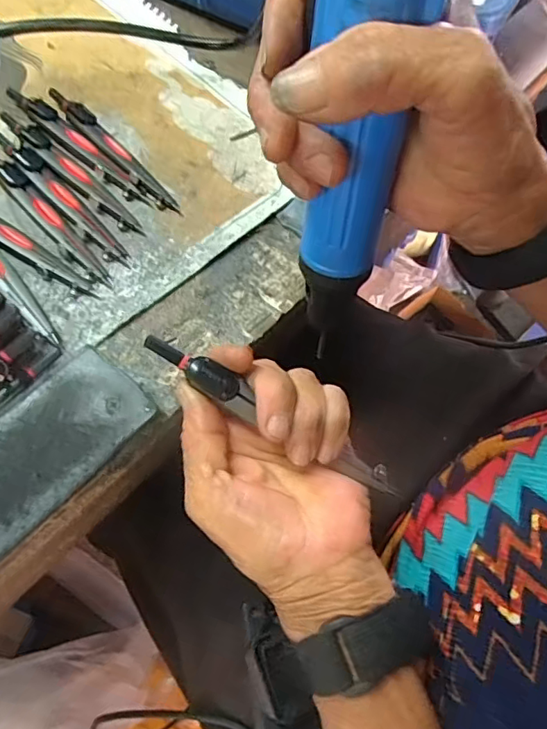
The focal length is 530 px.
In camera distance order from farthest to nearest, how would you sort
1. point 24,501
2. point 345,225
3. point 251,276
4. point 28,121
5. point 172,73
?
point 172,73, point 28,121, point 251,276, point 24,501, point 345,225

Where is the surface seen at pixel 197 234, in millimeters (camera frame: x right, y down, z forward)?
(-47, -81, 341)

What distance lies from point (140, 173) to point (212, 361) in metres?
0.183

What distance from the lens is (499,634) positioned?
202 mm

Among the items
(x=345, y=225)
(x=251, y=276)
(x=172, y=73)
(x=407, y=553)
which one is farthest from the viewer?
(x=172, y=73)

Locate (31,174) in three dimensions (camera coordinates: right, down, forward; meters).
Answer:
(-0.151, -0.118, 0.346)

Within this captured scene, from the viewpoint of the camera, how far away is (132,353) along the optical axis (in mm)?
302

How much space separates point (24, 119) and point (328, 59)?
0.940 feet

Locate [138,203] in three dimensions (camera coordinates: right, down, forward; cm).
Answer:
(-8.6, -10.2, 34.9)

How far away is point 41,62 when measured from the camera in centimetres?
40.3

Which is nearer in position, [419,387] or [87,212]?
[87,212]

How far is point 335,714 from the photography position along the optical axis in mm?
197

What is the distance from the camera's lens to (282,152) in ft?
0.602

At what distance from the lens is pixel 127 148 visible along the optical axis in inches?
14.56

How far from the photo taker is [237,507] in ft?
0.706

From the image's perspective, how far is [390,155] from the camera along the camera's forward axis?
189 mm

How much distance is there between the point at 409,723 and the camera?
195mm

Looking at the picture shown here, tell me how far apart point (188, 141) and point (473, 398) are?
0.924 feet

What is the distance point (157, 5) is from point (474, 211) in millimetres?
361

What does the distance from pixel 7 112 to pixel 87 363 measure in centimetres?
20.7

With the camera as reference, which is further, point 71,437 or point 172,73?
point 172,73

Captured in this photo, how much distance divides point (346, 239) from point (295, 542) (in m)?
0.124

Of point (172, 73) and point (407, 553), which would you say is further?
point (172, 73)
